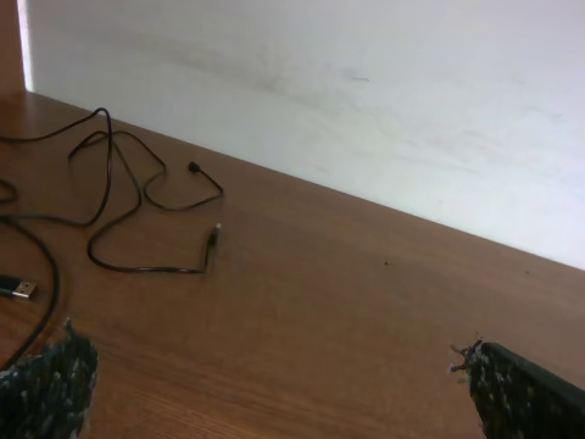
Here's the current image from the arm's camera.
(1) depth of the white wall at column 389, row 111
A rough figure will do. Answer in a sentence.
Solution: The distance between the lens and the white wall at column 389, row 111 is 57 centimeters.
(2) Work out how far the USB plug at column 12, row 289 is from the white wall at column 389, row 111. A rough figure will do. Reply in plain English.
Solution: Straight-line distance, the USB plug at column 12, row 289 to the white wall at column 389, row 111: 49 centimeters.
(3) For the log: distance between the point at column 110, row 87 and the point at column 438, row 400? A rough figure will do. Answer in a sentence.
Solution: Measured in 3D, the distance from the point at column 110, row 87 to the point at column 438, row 400 is 64 centimeters.
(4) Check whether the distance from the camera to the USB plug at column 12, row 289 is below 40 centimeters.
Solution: Yes
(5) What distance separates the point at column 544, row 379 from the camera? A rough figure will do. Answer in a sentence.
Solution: The point at column 544, row 379 is at a depth of 8 centimeters.
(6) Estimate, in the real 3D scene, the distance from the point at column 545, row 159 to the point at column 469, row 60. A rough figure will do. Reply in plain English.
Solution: Straight-line distance, the point at column 545, row 159 to the point at column 469, row 60: 18 centimeters.
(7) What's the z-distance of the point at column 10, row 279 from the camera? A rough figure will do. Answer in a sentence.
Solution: The depth of the point at column 10, row 279 is 31 centimeters.
